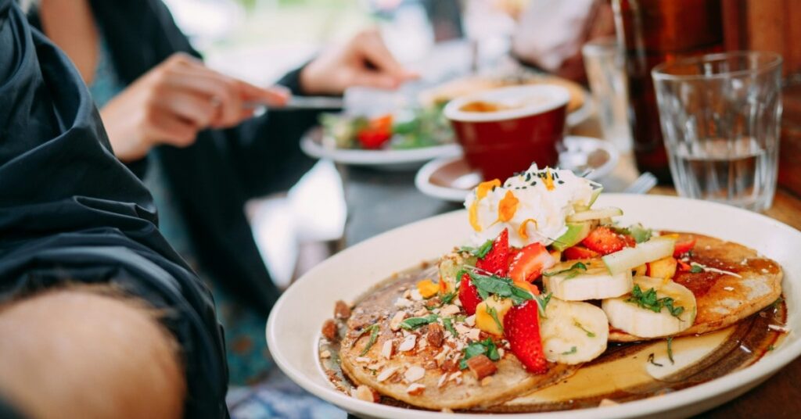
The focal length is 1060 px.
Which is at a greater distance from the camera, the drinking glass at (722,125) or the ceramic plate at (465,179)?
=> The ceramic plate.
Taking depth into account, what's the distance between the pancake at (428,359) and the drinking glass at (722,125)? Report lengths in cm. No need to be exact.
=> 27 centimetres.
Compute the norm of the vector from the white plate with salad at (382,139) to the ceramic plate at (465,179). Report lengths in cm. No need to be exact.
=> 18 centimetres.
